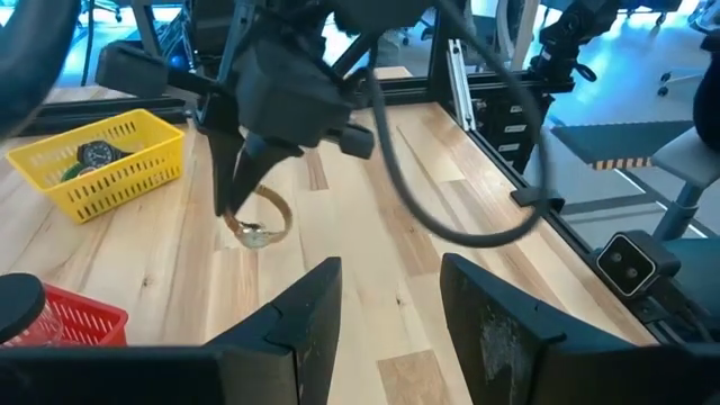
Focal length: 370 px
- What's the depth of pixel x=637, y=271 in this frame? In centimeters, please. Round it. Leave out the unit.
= 31
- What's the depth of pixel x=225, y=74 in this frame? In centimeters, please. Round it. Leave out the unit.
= 23
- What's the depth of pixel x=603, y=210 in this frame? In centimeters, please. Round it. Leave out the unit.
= 174
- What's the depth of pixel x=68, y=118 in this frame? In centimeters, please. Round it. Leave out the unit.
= 55
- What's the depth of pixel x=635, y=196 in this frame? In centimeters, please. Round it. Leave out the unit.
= 183
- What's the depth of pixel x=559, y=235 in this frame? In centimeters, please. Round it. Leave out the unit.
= 40
